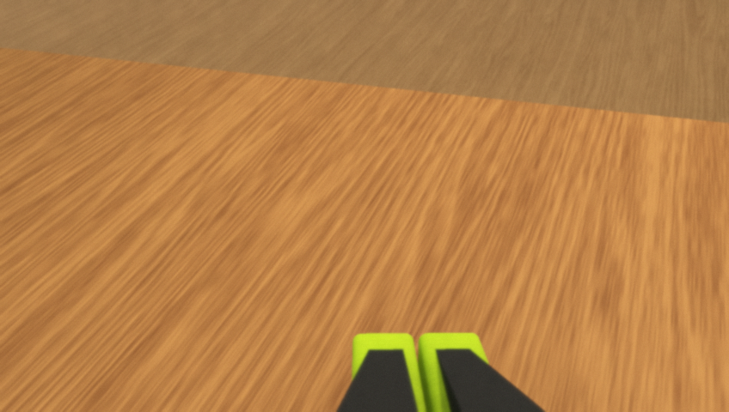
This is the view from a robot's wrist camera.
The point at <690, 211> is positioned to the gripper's right.
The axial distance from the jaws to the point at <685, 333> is 0.11 metres.
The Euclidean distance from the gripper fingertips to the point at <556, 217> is 0.20 metres.
